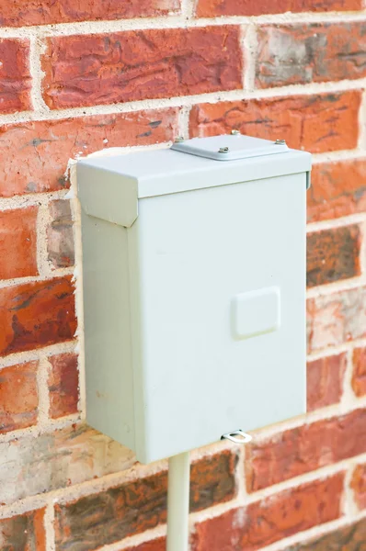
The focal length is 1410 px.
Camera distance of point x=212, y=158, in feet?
4.4 ft
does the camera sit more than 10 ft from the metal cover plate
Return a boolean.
False
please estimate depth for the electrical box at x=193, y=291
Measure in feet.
4.3 ft
